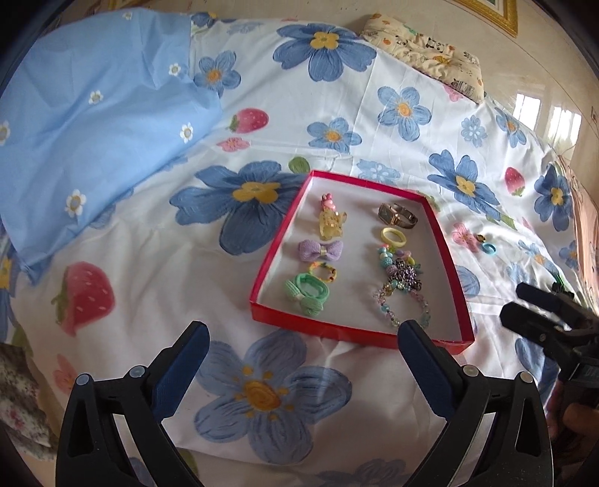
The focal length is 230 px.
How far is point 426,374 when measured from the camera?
74 millimetres

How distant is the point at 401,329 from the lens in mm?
104

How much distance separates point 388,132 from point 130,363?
0.723 metres

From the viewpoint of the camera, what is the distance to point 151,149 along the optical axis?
0.366m

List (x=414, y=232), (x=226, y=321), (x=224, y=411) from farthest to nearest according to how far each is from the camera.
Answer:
(x=414, y=232)
(x=226, y=321)
(x=224, y=411)

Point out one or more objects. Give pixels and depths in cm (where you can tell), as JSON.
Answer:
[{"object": "light blue pillow", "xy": [93, 112]}, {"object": "small multicoloured hair tie", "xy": [323, 270]}, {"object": "lilac bow", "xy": [320, 251], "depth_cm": 25.3}, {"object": "pale yellow ring", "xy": [393, 236]}, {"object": "wristwatch", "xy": [396, 215], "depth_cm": 31.8}, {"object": "green hair tie", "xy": [305, 293]}]

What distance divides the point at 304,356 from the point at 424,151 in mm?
658

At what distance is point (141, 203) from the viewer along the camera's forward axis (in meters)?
0.308

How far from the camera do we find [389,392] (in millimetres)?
156

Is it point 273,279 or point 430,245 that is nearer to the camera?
point 273,279

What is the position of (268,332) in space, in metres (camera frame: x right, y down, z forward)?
(-0.032, 0.069, 0.203)

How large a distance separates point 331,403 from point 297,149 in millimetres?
531

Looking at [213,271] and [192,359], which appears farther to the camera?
[213,271]

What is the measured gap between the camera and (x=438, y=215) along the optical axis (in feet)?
1.381

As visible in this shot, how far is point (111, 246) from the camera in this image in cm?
23.7

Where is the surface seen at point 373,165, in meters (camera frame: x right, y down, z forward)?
(0.174, -0.225, 0.520)

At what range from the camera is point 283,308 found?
20.7 centimetres

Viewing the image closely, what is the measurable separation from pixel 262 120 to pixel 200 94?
20.8cm
